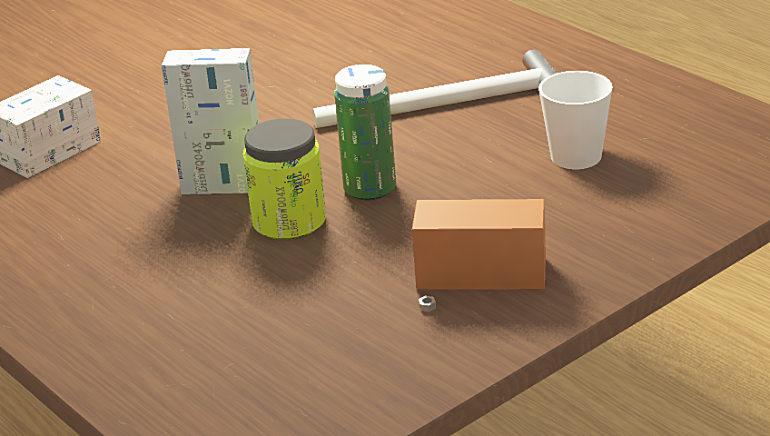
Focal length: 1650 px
Roughly how far is the spot at pixel [77, 104] from the cup at pixel [576, 116] in the actual scene? Give it in meters. Round it. Answer in JSON.

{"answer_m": 0.6}

Report the point-to-point distance between the hammer at pixel [459, 90] and the box at pixel [46, 125]. Give it in meters. Round it. Answer in JSON.

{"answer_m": 0.5}

Tell me which of the box at pixel [46, 125] and the spot at pixel [60, 413] is more distant from the lens. Answer in JSON.

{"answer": "box at pixel [46, 125]"}

If I'm looking through this camera, how far away is the hammer at pixel [459, 90]? Give it in meters. Round it. Answer in JSON.

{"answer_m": 2.1}

Report the depth value at the spot at pixel [156, 81]. Give it in meters. Round it. Answer in JSON.

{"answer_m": 2.2}

What's the depth of the cup at pixel [576, 116] in this frame? Give it in meters. Round it. Answer in JSON.

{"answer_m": 1.9}

What distance separates the spot at pixel [550, 325] from the spot at pixel [124, 312]? Give it in meters. Round it. Answer in JSON.

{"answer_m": 0.4}

Please report the distance between the lens and the spot at pixel [428, 277]. Give it in meters. Round it. Answer in JSON.

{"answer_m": 1.7}

